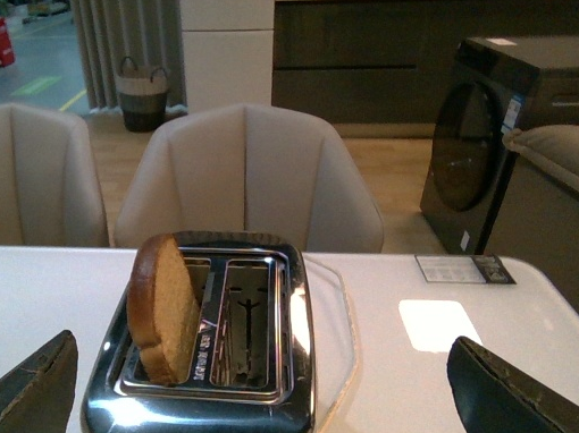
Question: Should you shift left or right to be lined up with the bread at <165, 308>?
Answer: Left, as far as I can tell.

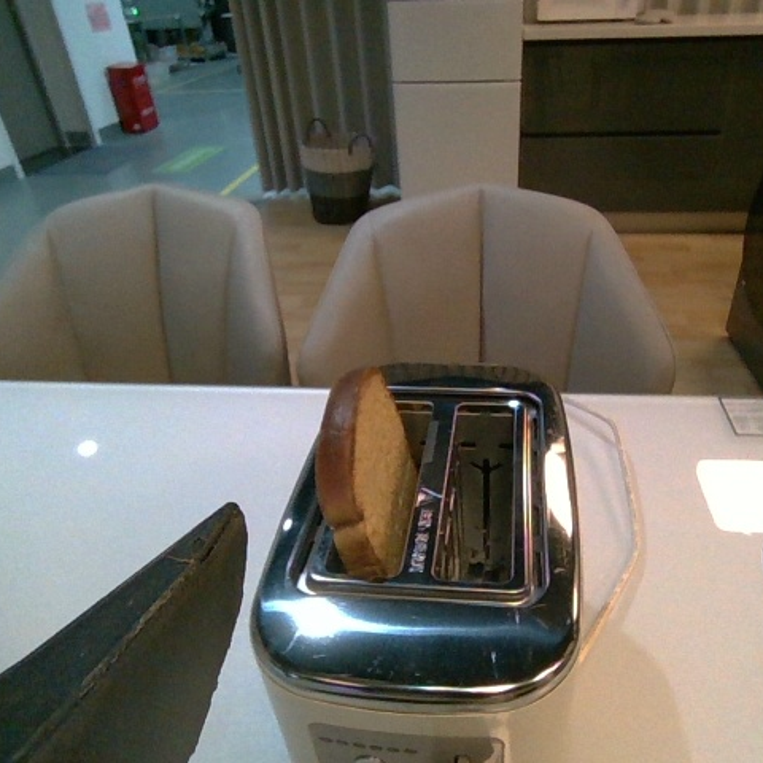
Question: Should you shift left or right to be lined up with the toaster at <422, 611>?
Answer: Left, as far as I can tell.

